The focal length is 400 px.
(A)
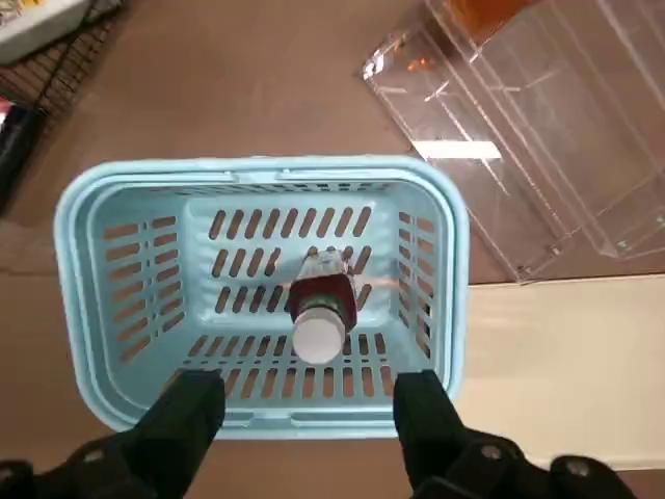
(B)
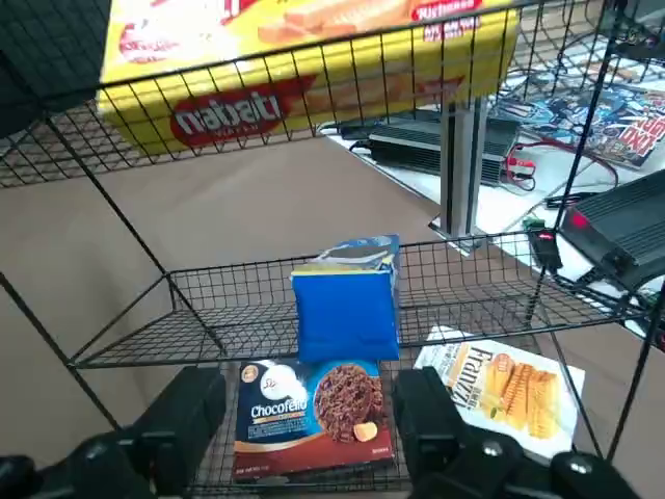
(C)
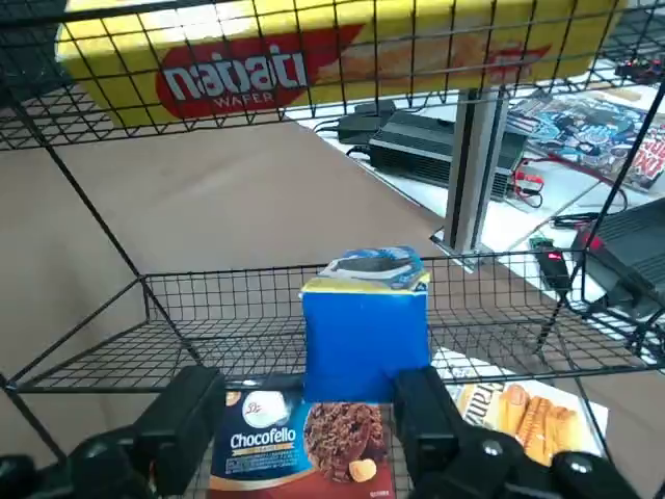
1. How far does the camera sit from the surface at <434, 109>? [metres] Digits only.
0.878
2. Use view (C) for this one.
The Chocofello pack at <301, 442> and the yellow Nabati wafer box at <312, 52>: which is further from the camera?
Chocofello pack
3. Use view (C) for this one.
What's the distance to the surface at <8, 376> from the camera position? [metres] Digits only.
0.509
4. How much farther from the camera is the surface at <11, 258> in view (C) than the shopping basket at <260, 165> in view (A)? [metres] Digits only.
0.370
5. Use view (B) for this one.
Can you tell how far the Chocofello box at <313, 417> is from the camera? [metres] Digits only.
0.403
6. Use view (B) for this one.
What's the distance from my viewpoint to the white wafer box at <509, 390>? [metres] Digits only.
0.397
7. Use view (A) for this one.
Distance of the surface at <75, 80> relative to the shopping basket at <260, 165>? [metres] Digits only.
0.320
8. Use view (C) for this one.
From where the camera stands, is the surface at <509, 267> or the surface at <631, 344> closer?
surface at <631, 344>
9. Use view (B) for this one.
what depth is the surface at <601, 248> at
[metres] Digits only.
0.515
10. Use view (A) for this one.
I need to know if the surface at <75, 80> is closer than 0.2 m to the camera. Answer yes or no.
no
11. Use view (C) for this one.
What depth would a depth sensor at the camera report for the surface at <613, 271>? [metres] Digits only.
0.485
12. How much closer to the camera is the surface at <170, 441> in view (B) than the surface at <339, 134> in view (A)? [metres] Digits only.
0.368
